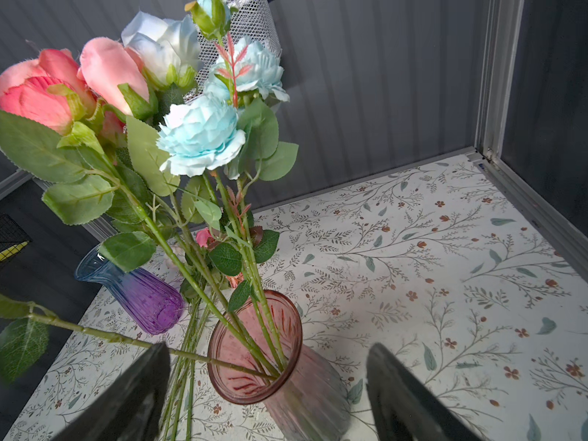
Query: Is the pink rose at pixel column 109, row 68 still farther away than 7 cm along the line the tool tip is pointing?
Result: yep
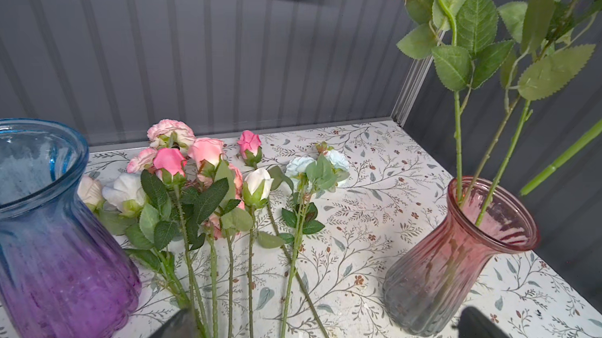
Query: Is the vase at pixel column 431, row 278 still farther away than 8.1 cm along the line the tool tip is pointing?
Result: yep
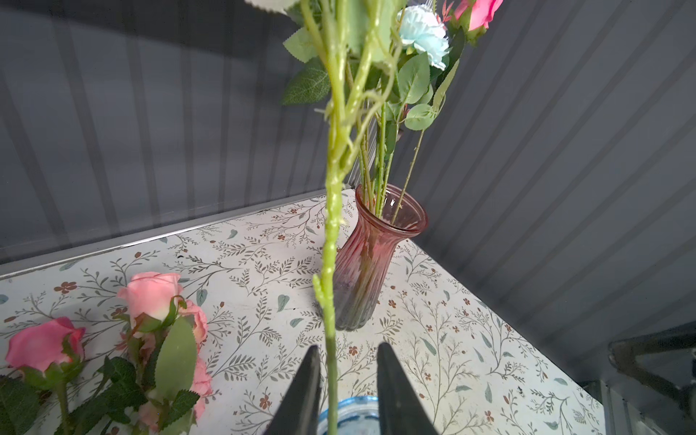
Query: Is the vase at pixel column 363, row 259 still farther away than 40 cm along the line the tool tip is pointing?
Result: nope
